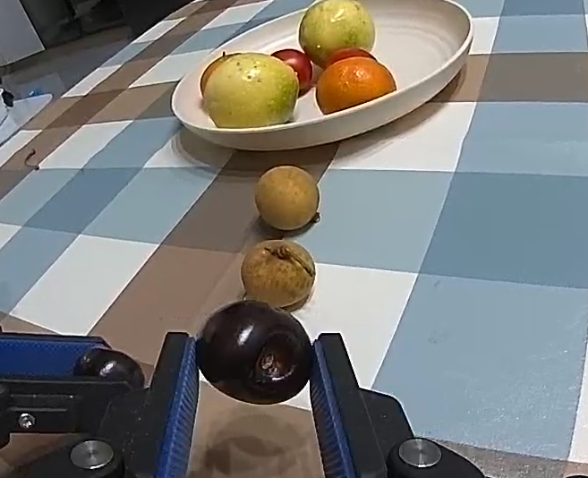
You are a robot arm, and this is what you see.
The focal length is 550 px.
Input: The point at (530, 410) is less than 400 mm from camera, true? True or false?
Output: true
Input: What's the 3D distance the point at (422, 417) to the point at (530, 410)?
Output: approx. 33 mm
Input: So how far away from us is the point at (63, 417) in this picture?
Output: approx. 151 mm
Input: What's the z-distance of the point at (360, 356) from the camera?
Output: approx. 181 mm
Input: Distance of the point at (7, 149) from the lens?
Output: approx. 471 mm
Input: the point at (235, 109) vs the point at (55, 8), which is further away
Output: the point at (55, 8)
